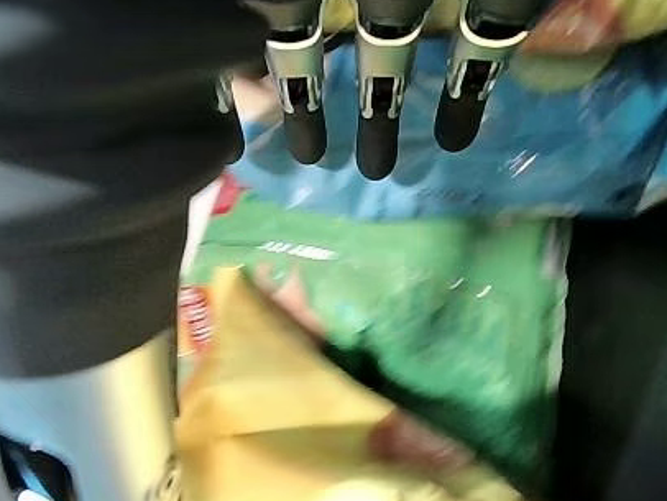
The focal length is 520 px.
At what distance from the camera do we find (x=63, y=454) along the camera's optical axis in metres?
0.06

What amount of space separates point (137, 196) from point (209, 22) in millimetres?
18

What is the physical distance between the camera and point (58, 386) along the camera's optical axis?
5.7 cm

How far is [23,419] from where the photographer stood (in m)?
0.06

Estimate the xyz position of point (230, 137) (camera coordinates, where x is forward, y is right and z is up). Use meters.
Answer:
(0.059, -0.012, 0.013)

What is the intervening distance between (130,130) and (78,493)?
1.96 inches

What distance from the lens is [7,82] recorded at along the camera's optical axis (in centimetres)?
4.0

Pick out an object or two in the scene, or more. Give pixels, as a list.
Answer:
- green bag (441, 304)

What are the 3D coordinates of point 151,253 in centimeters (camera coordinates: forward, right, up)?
(5.7, -2.0, 0.0)

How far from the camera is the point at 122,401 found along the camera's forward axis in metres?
0.06

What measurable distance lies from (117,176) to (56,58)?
0.01 meters

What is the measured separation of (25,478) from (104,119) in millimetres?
49

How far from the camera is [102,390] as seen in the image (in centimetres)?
6.0

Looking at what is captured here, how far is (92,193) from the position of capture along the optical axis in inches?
1.88

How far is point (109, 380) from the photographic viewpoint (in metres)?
0.06
